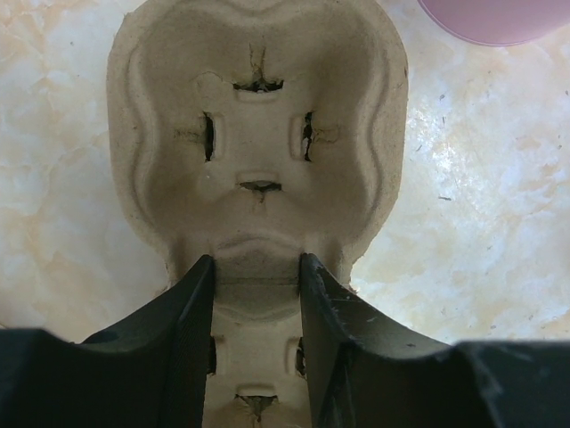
Input: In this image, which is closer: point [219, 153] or point [152, 86]?
Output: point [152, 86]
Input: So how far away from us is point [83, 144] in this picture?
Output: 21.5 cm
Input: Which is nearer to the camera, would you say: point [158, 382] or point [500, 18]?
Output: point [158, 382]
Input: If I'm looking through this camera, how far away is point [367, 72]?
Output: 13.6 cm
Input: Estimate depth: point [454, 104].
Output: 21.7 cm
Input: How far is point [83, 144] to point [219, 153]?
Output: 9.6 cm
